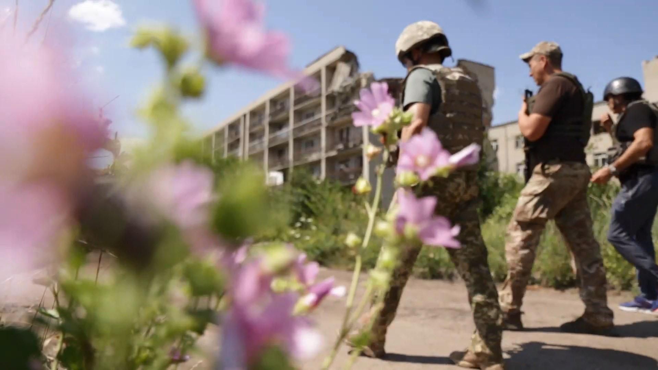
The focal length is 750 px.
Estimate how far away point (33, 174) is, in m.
1.59
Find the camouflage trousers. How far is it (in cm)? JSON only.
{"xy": [463, 260], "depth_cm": 375.6}
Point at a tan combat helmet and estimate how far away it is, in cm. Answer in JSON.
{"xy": [420, 37], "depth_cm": 385.0}
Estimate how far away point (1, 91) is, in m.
1.59
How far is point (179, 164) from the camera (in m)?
1.64
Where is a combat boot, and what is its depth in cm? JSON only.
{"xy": [588, 328], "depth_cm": 458.5}
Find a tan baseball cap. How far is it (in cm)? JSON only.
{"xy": [542, 50], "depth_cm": 464.7}
